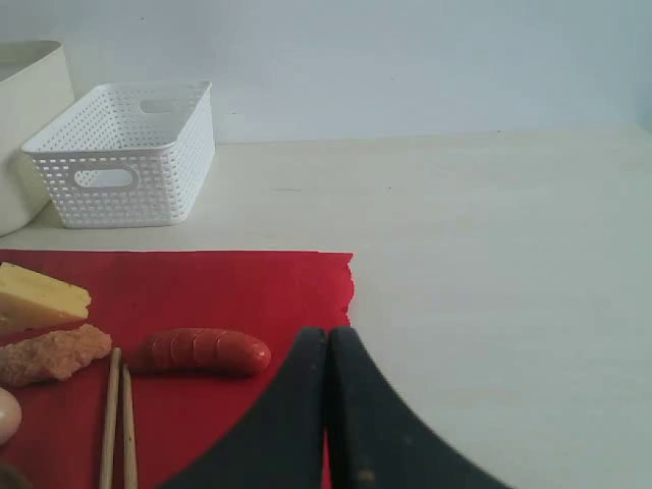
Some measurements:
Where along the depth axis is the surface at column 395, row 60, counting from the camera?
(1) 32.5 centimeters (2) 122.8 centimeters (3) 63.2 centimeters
3

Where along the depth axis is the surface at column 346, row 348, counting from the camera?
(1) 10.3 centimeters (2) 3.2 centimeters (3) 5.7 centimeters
1

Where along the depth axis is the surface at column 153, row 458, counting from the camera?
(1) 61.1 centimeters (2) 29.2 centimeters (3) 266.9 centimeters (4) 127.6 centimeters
2

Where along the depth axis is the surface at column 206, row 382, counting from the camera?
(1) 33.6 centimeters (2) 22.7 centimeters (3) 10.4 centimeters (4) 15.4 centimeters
1

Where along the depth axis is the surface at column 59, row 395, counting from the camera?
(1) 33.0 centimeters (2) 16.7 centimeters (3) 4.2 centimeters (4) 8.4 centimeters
1

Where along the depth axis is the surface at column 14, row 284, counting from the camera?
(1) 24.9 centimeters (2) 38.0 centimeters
2

